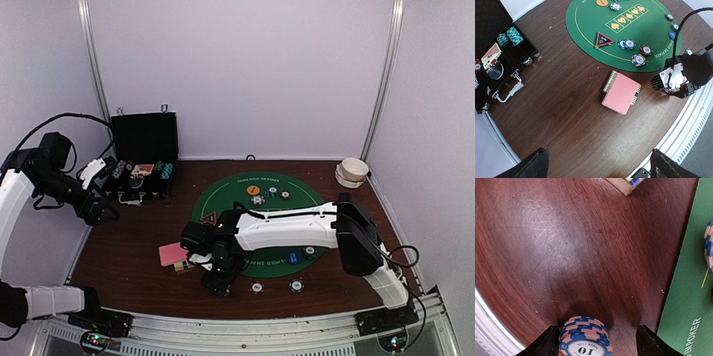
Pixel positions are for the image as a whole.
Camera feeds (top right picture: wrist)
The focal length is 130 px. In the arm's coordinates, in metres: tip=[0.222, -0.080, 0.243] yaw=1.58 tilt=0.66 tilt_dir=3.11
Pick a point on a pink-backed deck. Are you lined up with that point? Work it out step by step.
Pink-backed deck: pixel (621, 93)
Going straight down, the gripper lands at: (595, 133)
Error right in the image: about 0.064 m
Error up in the image: about 0.102 m
Image right, in the arm's axes = (cos(yaw), sin(yaw)) = (cos(1.58), sin(1.58)) = (-0.009, 1.000)
Image up, in the arm's axes = (-sin(yaw), cos(yaw)) = (-1.000, -0.009)
Move = error right * image right + error up * image up = 0.064 * (-0.009, 1.000) + 0.102 * (-1.000, -0.009) = (-0.103, 0.063) m
Goal = tip + move = (0.222, -0.080) + (-0.103, 0.063) = (0.119, -0.017) m
Length of the move = sqrt((-0.103)^2 + 0.063^2) = 0.121 m
Lined up (within 0.02 m)? 0.121 >= 0.02, so no
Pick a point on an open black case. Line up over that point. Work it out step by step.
Open black case: pixel (514, 60)
Going straight down, the gripper lands at: (595, 133)
Error right in the image: about -0.269 m
Error up in the image: about 0.211 m
Image right, in the arm's axes = (cos(yaw), sin(yaw)) = (cos(1.58), sin(1.58)) = (-0.009, 1.000)
Image up, in the arm's axes = (-sin(yaw), cos(yaw)) = (-1.000, -0.009)
Move = error right * image right + error up * image up = -0.269 * (-0.009, 1.000) + 0.211 * (-1.000, -0.009) = (-0.209, -0.271) m
Goal = tip + move = (0.222, -0.080) + (-0.209, -0.271) = (0.013, -0.351) m
Length of the move = sqrt((-0.209)^2 + (-0.271)^2) = 0.342 m
Lined up to begin with (within 0.02 m)? 0.342 >= 0.02, so no
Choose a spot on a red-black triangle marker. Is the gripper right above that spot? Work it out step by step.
Red-black triangle marker: pixel (603, 38)
Going straight down, the gripper lands at: (595, 133)
Error right in the image: about 0.023 m
Error up in the image: about 0.284 m
Image right, in the arm's axes = (cos(yaw), sin(yaw)) = (cos(1.58), sin(1.58)) = (-0.009, 1.000)
Image up, in the arm's axes = (-sin(yaw), cos(yaw)) = (-1.000, -0.009)
Move = error right * image right + error up * image up = 0.023 * (-0.009, 1.000) + 0.284 * (-1.000, -0.009) = (-0.284, 0.020) m
Goal = tip + move = (0.222, -0.080) + (-0.284, 0.020) = (-0.062, -0.060) m
Length of the move = sqrt((-0.284)^2 + 0.020^2) = 0.285 m
Lined up (within 0.02 m)? 0.285 >= 0.02, so no
